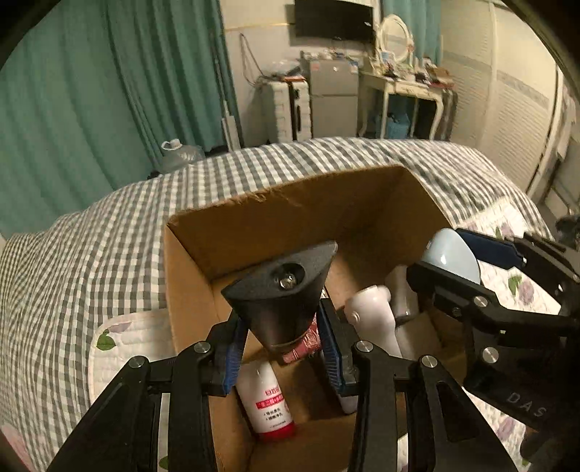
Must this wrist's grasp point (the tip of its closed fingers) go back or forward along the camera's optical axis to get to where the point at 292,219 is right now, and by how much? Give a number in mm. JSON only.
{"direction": "forward", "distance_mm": 67}

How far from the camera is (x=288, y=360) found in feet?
0.604

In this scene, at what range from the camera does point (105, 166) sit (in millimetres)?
1005

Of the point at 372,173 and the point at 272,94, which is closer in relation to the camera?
the point at 372,173

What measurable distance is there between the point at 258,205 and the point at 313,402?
0.176m

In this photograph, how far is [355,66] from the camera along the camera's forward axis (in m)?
1.191

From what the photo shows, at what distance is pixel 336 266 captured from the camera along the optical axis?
0.240 metres

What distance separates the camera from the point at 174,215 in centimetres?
14.3

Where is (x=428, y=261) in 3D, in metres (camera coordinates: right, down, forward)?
(0.081, 0.007, 0.104)

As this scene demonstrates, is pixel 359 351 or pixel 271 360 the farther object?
pixel 271 360

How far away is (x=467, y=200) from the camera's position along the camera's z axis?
0.280 meters

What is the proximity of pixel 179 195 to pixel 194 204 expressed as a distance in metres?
0.053

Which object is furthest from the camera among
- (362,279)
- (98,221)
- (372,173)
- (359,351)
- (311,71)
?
(311,71)

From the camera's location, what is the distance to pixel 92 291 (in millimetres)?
210

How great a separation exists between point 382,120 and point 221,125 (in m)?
1.417

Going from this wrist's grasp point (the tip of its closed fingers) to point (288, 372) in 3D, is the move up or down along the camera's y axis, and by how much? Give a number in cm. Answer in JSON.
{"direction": "down", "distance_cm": 7.9}

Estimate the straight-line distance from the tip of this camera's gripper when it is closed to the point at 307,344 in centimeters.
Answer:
7.8

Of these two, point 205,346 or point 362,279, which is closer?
point 205,346

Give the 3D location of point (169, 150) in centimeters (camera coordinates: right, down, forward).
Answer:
(-69.9, -61.2, 118.0)

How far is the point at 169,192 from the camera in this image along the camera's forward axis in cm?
32.9

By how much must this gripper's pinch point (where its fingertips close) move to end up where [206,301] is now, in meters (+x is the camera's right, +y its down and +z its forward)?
(-0.067, 0.013, 0.059)

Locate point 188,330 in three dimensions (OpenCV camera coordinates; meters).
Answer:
(-0.057, 0.051, 0.123)

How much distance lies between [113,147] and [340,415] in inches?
68.75

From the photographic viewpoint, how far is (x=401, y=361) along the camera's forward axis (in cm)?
6.9

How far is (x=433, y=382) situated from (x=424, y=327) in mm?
166

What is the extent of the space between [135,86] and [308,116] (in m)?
1.493

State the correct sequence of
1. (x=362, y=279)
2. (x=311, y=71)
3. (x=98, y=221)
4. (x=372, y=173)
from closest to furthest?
(x=372, y=173) → (x=362, y=279) → (x=98, y=221) → (x=311, y=71)
